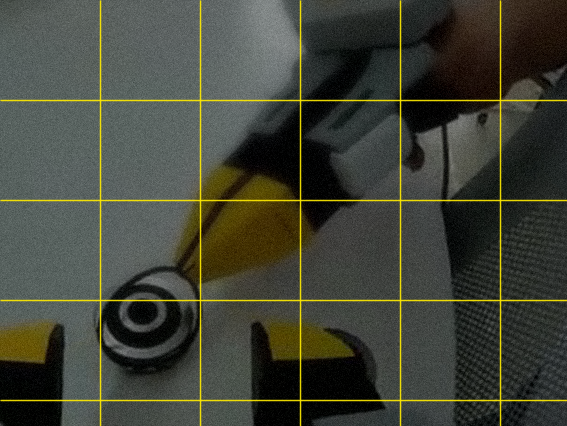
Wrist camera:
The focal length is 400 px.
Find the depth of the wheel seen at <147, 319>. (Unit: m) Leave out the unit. 0.153
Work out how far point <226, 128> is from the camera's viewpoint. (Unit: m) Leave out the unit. 0.287
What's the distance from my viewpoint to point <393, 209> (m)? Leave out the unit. 0.254
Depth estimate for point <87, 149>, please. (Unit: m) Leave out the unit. 0.246
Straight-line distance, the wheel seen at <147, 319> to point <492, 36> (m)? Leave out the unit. 0.213
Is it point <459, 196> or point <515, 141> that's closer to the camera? point <515, 141>
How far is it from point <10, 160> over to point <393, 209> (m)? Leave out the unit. 0.262
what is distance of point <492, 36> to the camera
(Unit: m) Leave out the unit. 0.173
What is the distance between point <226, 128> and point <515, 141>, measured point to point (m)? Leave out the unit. 0.209
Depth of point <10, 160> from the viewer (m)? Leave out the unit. 0.224
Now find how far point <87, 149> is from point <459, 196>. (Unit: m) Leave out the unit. 0.263
